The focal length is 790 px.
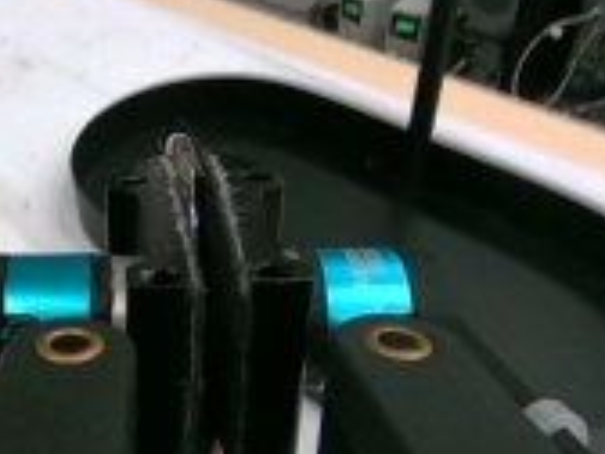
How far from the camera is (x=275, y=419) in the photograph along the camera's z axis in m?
0.09

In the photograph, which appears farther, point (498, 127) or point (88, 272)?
point (498, 127)

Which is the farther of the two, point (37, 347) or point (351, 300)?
point (351, 300)

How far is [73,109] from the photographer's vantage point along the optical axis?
486 mm

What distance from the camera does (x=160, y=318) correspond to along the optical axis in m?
0.08

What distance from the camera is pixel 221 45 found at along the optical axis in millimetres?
564

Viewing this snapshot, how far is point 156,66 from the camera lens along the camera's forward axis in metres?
0.54

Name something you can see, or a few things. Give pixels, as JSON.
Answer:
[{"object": "ring", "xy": [185, 163]}]

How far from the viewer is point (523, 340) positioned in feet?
1.16

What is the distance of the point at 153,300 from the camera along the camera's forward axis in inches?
3.30

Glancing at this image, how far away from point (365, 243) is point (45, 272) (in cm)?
31.2

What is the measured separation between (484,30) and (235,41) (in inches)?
46.02

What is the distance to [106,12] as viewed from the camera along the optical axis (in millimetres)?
606

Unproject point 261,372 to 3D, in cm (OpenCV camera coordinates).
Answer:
(-0.5, 1.6, 8.7)

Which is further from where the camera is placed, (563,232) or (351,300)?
(563,232)

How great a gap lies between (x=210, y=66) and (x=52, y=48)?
0.12 m

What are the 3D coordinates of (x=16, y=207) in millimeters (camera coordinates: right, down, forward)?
(-154, -11, 406)

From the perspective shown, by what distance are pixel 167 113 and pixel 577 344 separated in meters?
0.25
